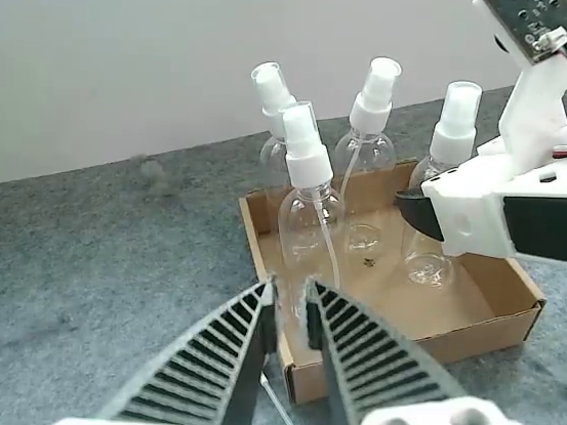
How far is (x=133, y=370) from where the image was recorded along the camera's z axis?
291 millimetres

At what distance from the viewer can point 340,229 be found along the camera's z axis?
261 mm

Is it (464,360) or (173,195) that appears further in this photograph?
(173,195)

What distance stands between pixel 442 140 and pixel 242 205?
152 mm

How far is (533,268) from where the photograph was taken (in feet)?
1.056

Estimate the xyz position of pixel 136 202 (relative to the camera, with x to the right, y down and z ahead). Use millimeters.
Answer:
(-130, -9, 417)

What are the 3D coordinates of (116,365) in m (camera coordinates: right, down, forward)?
(-0.104, 0.096, 0.294)

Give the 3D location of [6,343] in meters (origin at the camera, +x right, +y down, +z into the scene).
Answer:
(-0.183, 0.087, 0.314)

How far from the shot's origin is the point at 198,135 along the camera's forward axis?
47.7 cm

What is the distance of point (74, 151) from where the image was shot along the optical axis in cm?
45.8

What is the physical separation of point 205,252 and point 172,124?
163 mm

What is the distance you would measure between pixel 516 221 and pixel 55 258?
332 millimetres

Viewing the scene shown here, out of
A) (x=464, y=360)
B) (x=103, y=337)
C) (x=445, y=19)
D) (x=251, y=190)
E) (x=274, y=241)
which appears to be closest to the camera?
(x=464, y=360)

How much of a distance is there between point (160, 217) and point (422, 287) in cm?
22.2

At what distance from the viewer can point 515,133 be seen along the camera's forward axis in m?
0.190

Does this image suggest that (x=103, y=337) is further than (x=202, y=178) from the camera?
No

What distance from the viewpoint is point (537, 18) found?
0.171 m

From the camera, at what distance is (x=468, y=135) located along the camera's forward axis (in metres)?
0.243

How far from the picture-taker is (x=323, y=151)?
23.5 centimetres

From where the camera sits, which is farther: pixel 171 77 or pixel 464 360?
pixel 171 77

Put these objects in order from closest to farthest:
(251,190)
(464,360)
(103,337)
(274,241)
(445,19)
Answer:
(464,360)
(103,337)
(274,241)
(251,190)
(445,19)

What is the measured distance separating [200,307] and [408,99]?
1.090 ft

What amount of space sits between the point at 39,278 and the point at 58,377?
0.096 meters
